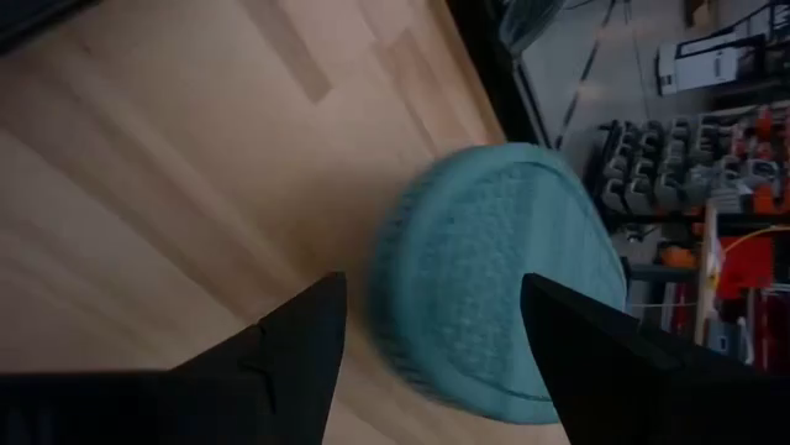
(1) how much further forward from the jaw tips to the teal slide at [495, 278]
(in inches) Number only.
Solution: 0.7
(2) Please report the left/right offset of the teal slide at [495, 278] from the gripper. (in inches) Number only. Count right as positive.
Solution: +0.8
